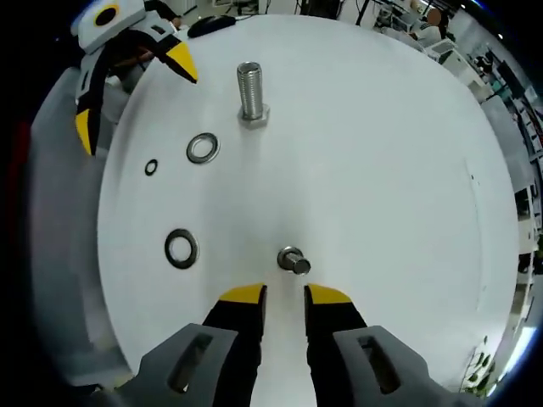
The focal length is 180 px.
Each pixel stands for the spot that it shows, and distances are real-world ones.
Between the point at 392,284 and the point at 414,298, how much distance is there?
0.044 m

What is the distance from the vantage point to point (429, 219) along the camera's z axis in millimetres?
154

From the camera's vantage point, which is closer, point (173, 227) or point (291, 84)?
point (173, 227)

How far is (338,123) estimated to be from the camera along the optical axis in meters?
0.171

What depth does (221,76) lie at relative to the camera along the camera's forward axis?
182 mm

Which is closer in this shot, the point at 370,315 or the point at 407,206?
the point at 370,315

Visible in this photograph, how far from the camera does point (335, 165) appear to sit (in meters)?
0.160

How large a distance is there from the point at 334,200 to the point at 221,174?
4.07 inches

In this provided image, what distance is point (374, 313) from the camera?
0.435ft

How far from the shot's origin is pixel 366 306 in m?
0.134

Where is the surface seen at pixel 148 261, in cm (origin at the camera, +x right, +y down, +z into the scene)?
(-12.4, 5.2, 13.5)

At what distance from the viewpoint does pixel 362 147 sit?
0.166 meters

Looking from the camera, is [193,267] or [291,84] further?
[291,84]

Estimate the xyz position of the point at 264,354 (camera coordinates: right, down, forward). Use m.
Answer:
(-0.012, 0.132, 0.122)

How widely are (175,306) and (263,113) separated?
19.9cm

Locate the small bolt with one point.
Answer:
(294, 260)

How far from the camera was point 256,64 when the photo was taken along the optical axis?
103 mm

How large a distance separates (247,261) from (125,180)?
168 millimetres
